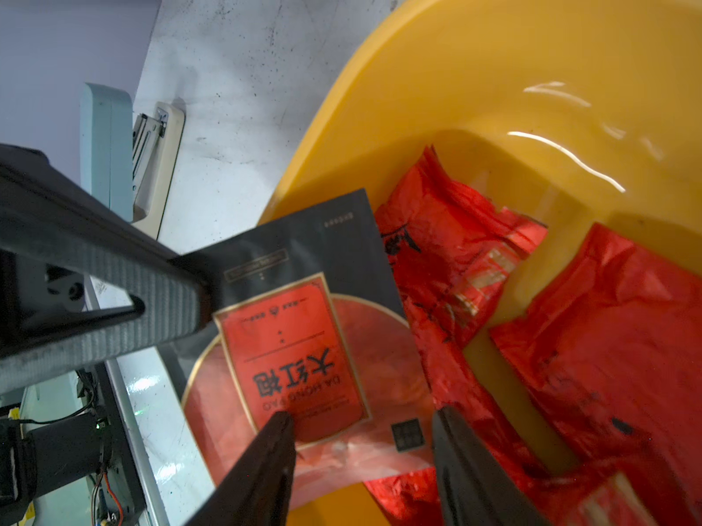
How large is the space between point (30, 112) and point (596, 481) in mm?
598

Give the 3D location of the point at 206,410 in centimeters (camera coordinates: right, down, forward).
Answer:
(-4.6, 4.4, 9.7)

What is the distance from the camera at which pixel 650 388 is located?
7.7cm

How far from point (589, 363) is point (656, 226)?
47 millimetres

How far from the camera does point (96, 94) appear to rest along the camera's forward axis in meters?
0.231

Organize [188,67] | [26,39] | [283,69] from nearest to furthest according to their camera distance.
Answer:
[283,69] → [188,67] → [26,39]

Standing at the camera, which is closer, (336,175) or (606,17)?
(606,17)

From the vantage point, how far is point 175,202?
0.287 metres

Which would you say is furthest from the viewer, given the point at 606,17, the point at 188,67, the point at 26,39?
the point at 26,39

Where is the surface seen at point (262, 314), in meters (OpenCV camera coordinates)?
(-0.027, 0.014, 0.092)

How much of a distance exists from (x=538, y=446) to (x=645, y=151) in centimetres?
9.4

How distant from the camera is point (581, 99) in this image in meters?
0.087

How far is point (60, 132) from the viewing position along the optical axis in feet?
1.334

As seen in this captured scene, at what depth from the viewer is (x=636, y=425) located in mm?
77

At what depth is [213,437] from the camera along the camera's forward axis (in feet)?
0.320

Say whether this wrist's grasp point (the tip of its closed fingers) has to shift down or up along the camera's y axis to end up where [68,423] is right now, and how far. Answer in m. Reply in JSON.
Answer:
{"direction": "down", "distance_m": 0.114}

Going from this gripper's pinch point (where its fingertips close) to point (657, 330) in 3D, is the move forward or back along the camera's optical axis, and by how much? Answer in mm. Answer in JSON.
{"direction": "back", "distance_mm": 18}

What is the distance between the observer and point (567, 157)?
10.2 cm

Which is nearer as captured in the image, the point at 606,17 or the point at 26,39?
the point at 606,17

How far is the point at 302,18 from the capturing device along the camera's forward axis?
190 millimetres

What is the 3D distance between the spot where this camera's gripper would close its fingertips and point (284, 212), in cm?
7.2

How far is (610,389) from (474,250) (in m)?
0.053

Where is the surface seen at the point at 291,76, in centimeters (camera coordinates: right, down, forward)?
(-4.0, -11.6, 19.6)

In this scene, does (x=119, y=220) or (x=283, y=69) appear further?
(x=283, y=69)

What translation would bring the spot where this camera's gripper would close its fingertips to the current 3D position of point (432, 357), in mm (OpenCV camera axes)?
(23, -20, 2)

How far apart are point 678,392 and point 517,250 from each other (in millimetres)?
52

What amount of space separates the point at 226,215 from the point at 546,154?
216mm
